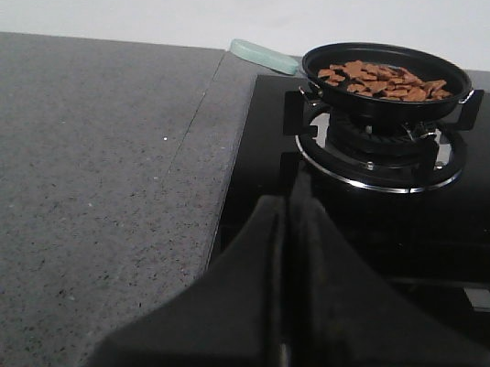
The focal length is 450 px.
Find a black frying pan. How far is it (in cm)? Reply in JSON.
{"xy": [428, 67], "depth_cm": 49.7}
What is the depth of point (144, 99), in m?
0.546
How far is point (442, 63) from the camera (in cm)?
48.7
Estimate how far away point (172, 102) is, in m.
0.547
